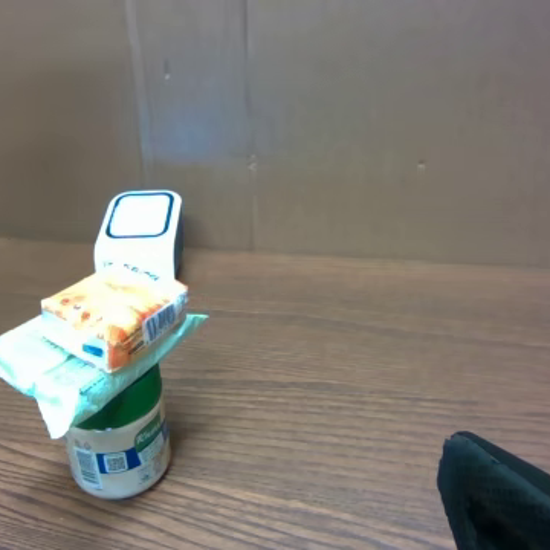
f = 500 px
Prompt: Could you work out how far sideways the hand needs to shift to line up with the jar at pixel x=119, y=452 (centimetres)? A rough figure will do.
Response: 5 centimetres left

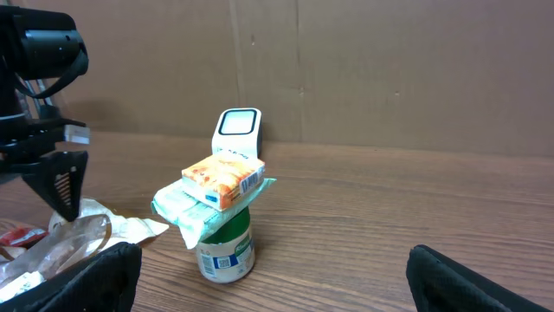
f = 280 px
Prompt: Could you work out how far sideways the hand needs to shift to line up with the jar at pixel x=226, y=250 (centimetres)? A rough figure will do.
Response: 5 centimetres left

